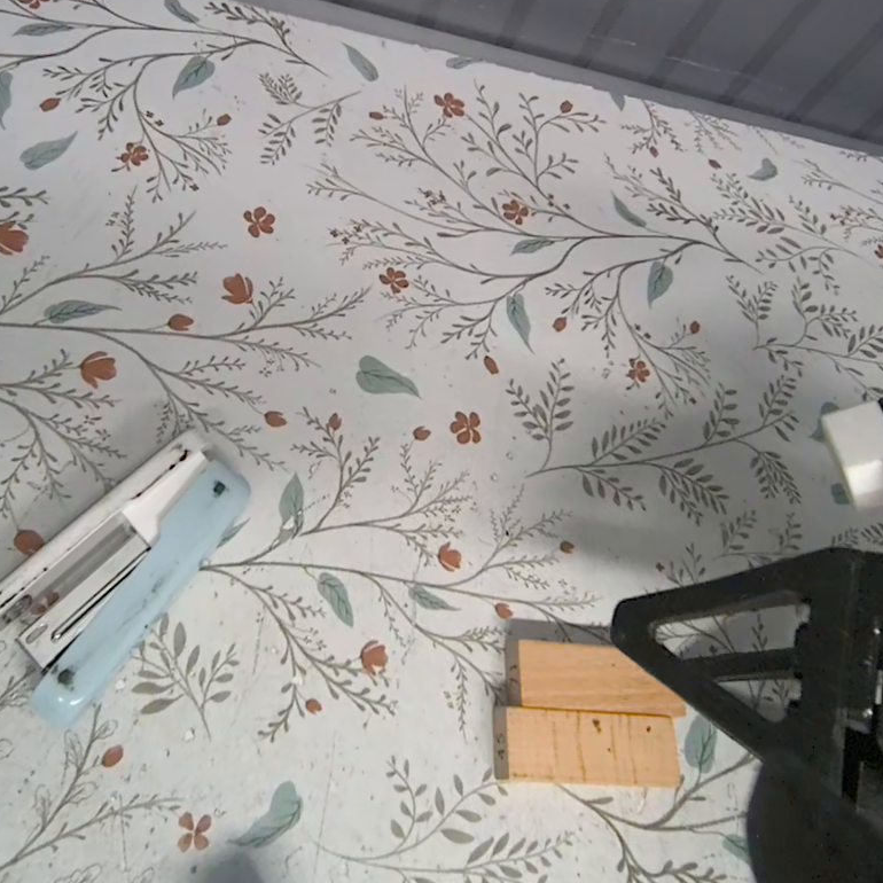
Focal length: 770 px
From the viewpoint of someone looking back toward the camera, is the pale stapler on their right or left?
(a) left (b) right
(b)
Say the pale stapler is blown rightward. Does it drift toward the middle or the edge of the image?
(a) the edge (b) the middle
(b)
